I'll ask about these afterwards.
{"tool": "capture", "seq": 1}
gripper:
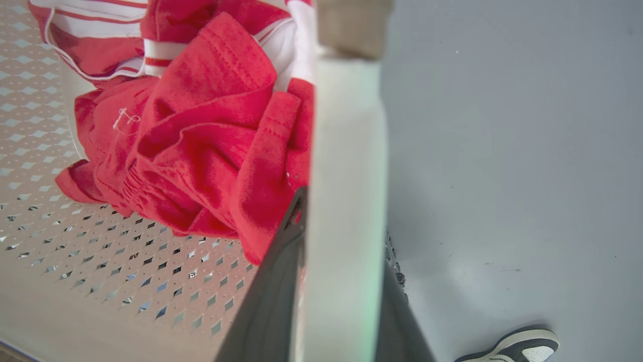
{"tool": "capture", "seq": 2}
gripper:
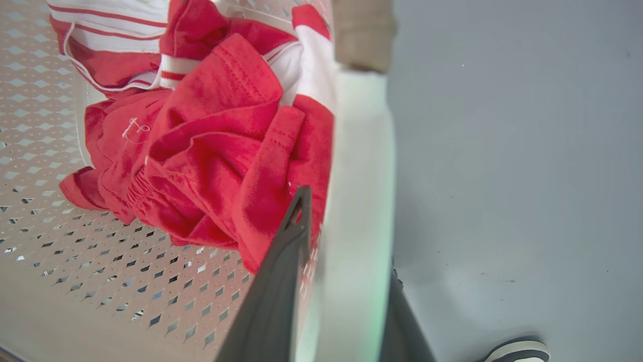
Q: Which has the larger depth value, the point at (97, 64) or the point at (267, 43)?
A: the point at (97, 64)
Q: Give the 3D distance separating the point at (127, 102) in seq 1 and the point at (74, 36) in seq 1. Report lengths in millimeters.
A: ~96 millimetres
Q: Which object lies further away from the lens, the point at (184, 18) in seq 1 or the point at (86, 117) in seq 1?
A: the point at (86, 117) in seq 1
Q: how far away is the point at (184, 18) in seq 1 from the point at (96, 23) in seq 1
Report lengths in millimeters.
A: ~107 millimetres
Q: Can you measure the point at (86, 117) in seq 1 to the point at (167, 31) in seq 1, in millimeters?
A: ~130 millimetres
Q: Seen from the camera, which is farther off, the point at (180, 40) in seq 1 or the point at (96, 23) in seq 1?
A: the point at (96, 23) in seq 1
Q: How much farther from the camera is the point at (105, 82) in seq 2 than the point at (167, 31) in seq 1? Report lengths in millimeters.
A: 53 millimetres
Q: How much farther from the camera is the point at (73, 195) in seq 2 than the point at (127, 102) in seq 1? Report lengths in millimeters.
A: 53 millimetres
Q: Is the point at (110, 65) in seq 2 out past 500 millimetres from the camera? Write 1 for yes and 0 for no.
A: 0
